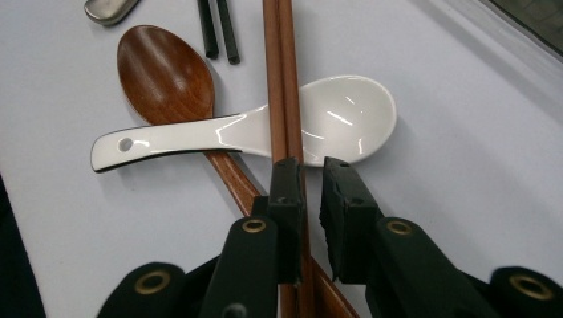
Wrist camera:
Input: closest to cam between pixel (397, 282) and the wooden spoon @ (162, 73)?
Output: pixel (397, 282)
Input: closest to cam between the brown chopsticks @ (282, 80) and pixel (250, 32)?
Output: brown chopsticks @ (282, 80)
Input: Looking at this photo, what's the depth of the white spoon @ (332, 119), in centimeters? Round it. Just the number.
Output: 13
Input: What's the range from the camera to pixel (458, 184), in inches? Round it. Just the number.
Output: 5
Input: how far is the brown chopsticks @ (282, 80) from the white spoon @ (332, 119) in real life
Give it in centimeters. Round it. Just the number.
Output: 3
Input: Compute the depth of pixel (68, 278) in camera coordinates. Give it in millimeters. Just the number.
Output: 120
